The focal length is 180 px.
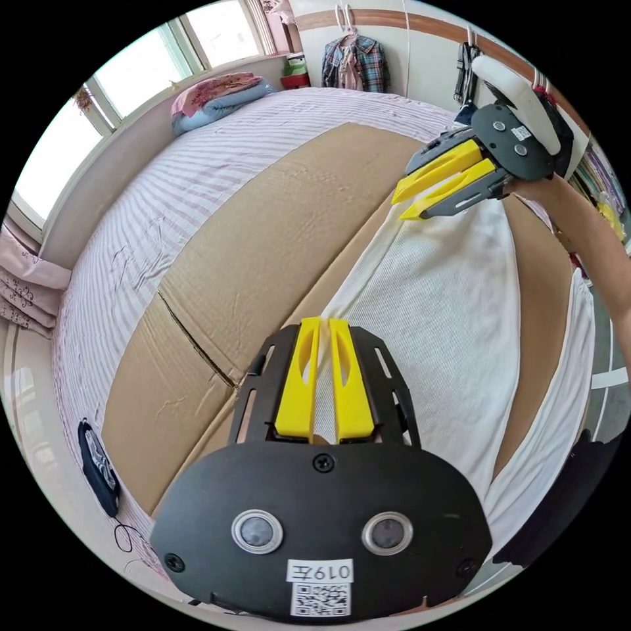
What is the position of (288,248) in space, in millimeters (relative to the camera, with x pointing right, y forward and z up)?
(-36, 215, 87)

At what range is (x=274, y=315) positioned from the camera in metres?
0.192

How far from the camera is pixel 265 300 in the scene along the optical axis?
19.8 centimetres

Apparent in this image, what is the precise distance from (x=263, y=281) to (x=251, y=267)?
0.028 metres

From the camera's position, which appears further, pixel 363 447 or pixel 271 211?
pixel 271 211

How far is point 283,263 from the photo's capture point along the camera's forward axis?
0.209 metres

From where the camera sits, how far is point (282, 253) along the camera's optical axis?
0.702 ft

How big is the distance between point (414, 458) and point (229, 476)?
0.194 ft

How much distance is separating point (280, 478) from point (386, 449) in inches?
1.37

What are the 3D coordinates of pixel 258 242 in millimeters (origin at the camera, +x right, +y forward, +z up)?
(-77, 223, 102)

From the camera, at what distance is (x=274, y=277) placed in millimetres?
205

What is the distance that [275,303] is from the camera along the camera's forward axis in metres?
0.196

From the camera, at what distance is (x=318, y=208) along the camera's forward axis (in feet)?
0.731

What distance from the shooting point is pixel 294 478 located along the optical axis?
4.3 cm

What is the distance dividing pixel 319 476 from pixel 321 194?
287 mm

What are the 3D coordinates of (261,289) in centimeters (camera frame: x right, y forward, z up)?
(-6.4, 20.3, 3.5)

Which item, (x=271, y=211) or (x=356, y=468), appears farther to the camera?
(x=271, y=211)

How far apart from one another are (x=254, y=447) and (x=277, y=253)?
0.682ft

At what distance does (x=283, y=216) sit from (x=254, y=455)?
0.851ft

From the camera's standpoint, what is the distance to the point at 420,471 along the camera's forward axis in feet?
0.137
